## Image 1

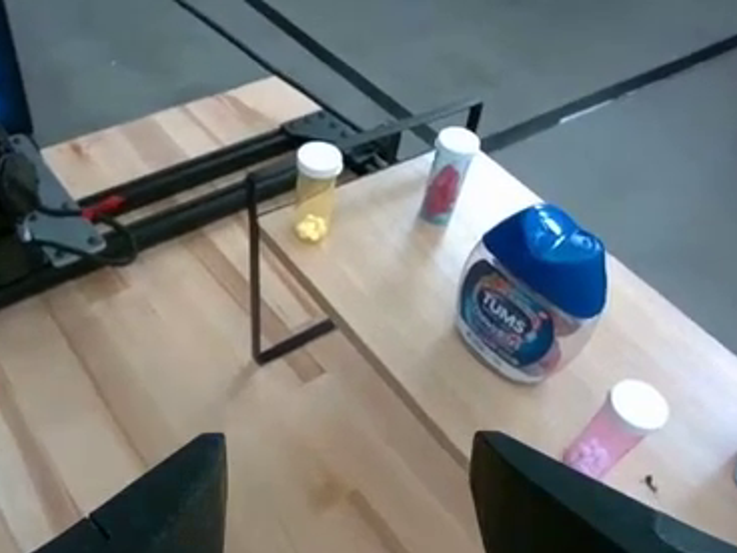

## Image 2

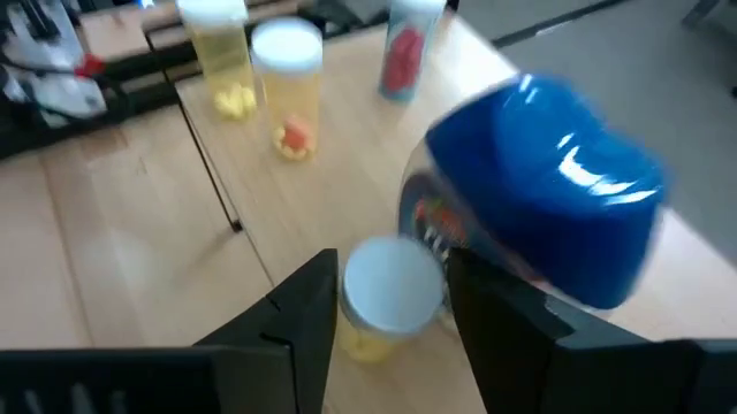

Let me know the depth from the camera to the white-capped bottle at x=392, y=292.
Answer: 96 mm
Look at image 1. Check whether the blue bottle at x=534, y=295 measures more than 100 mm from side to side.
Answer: no
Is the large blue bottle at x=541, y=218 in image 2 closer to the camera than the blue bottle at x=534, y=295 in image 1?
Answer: yes
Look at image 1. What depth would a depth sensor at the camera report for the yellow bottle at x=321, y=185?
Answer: 393 mm
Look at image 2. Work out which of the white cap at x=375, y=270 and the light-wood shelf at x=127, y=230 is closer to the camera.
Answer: the white cap
